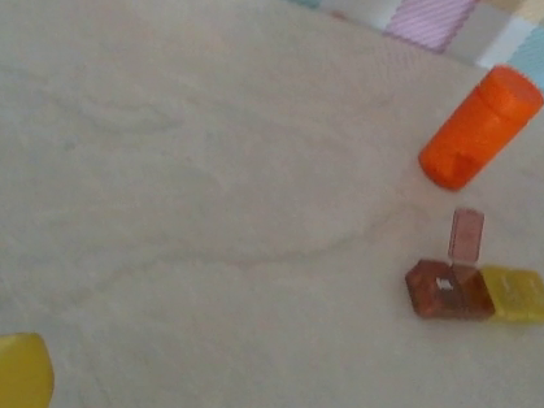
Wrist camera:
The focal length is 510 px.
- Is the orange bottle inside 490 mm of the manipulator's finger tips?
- Yes
